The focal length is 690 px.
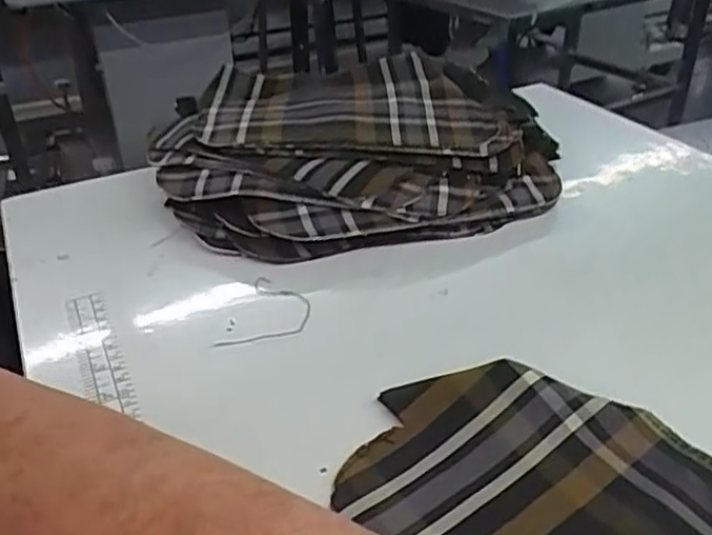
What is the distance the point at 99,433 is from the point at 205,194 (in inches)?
10.12

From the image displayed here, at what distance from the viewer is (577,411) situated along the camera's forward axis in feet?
1.029

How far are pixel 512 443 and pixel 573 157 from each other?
53.1 centimetres

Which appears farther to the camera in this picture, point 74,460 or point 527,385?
point 527,385

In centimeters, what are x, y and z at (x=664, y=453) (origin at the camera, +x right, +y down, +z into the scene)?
(13.5, 8.1, 30.4)

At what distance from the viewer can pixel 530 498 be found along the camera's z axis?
292mm

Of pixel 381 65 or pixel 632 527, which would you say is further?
pixel 381 65

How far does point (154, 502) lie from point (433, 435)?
13.6 cm

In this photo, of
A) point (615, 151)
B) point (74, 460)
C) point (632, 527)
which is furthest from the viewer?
point (615, 151)

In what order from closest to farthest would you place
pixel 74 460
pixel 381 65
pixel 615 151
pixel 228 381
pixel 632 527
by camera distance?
pixel 74 460
pixel 632 527
pixel 228 381
pixel 381 65
pixel 615 151

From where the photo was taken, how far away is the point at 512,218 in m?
0.482

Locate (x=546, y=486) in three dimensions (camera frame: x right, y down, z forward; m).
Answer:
(0.081, 0.093, 0.296)

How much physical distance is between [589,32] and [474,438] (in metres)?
2.697

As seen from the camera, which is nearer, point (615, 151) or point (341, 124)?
point (341, 124)

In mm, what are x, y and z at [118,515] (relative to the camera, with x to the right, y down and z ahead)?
(-75, 78, 220)

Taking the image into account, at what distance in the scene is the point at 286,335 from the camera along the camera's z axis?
0.411m

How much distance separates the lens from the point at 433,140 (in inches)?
19.72

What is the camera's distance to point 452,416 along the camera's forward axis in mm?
320

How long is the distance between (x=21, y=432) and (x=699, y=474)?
10.60 inches

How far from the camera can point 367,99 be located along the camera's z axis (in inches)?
21.37

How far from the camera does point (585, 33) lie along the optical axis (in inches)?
104.60

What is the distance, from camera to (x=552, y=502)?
0.940 feet

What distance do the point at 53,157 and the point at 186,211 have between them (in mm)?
2120
